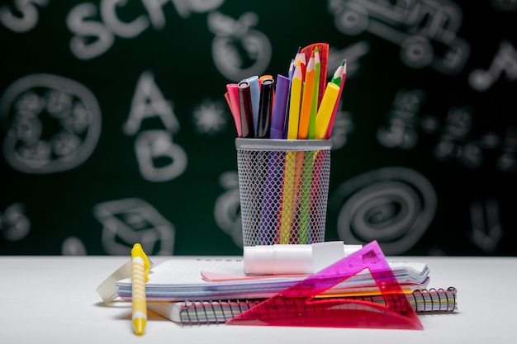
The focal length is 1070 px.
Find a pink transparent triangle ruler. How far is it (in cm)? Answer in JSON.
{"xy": [337, 307], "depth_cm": 76.5}
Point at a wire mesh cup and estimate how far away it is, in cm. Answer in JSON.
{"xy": [283, 190], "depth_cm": 87.8}
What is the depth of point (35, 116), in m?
1.117
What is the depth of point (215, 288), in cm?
77.5
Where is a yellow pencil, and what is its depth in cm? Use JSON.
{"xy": [290, 158], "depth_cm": 87.6}
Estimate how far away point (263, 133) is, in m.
0.880
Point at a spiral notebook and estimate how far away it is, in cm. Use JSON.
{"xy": [248, 285], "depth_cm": 77.2}
